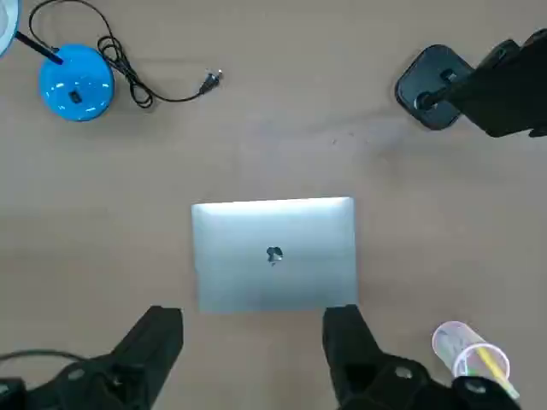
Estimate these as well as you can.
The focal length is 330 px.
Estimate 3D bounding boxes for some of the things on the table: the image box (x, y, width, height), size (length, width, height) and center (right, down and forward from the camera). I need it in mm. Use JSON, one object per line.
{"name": "clear plastic cup", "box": [432, 321, 78, 62], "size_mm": [92, 63, 103], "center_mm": [348, 255, 578]}

